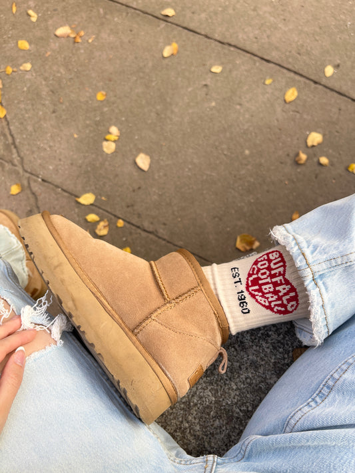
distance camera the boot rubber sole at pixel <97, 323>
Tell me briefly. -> The camera is 53.5cm from the boot rubber sole at pixel <97, 323>.
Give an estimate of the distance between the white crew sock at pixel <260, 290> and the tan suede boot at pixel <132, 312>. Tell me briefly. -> That's roughly 14.3cm.
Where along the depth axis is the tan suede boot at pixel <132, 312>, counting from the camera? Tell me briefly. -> Around 54.9cm.
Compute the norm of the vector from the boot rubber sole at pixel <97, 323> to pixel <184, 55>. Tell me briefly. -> It's about 43.7cm.
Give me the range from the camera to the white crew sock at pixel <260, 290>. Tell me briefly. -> Roughly 55.4cm from the viewpoint.
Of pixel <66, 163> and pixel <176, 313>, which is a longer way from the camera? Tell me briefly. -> Pixel <66, 163> is the farther one.
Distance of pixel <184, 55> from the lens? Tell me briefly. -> Close to 75.2cm.
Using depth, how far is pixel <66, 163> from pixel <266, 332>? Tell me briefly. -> Around 36.6cm, point to point.
